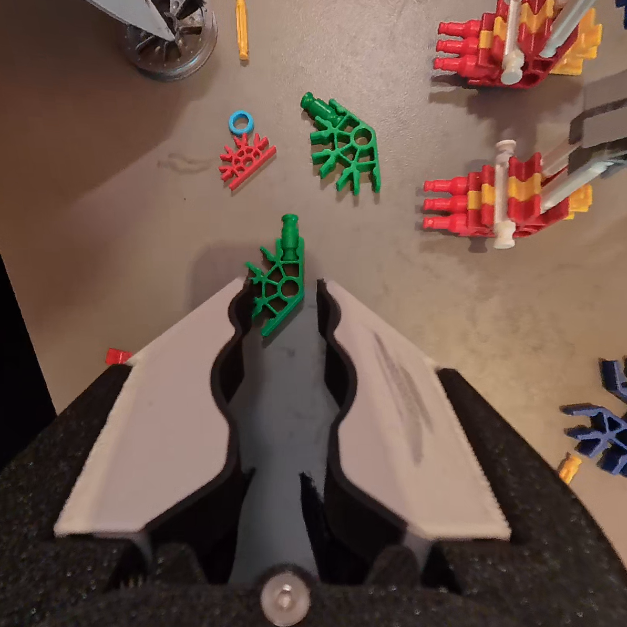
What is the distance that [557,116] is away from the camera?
156mm

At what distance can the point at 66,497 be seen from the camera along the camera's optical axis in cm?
6.4

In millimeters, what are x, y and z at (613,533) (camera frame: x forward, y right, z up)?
(140, 96, -71)

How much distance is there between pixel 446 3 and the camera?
16.5 cm

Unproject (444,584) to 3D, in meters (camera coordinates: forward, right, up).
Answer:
(0.062, 0.019, -0.040)

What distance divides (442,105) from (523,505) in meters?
0.142

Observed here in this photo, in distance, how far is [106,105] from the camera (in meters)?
0.173

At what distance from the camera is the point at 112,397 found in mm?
83

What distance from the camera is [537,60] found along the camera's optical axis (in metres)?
0.148

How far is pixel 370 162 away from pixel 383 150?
0.036 feet

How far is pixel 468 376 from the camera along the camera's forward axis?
150 mm

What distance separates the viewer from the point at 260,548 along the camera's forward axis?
148 mm

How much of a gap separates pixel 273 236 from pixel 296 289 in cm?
2.3

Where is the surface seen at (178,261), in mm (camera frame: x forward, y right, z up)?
(163, -53, 20)

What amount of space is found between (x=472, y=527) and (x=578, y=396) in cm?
10.4

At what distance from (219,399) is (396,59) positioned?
146 mm

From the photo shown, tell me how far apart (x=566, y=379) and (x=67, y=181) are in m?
0.203

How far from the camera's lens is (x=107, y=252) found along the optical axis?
166mm
